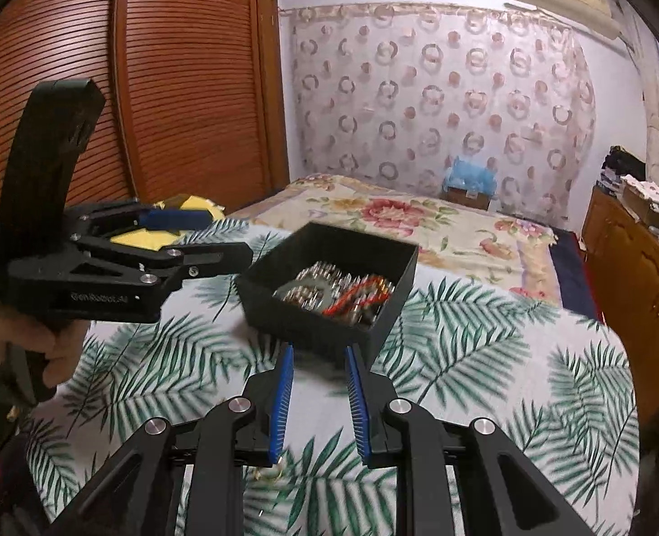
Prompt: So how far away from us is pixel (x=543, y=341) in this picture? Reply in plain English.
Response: The camera sees pixel (x=543, y=341) at a depth of 8.4 inches.

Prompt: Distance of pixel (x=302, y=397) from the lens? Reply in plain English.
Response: From where the picture was taken, pixel (x=302, y=397) is about 7.7 inches away.

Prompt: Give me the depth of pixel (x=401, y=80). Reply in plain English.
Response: The camera is separated from pixel (x=401, y=80) by 63.6 inches.

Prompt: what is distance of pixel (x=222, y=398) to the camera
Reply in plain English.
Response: Pixel (x=222, y=398) has a depth from the camera of 7.6 inches.

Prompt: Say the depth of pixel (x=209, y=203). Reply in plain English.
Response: The camera sees pixel (x=209, y=203) at a depth of 29.6 inches.

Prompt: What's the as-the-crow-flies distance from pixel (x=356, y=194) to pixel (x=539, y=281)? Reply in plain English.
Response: distance from pixel (x=356, y=194) to pixel (x=539, y=281) is roughly 36.2 inches

